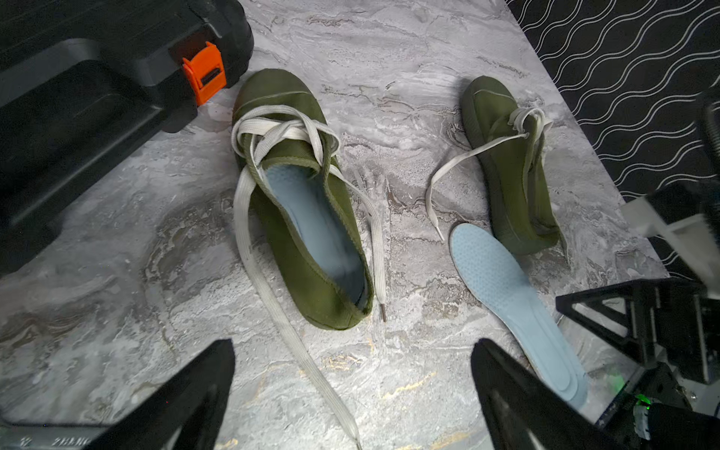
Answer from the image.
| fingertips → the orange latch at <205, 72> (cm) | 25.9 |
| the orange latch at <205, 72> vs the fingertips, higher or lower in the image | higher |
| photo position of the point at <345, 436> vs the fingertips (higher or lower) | lower |
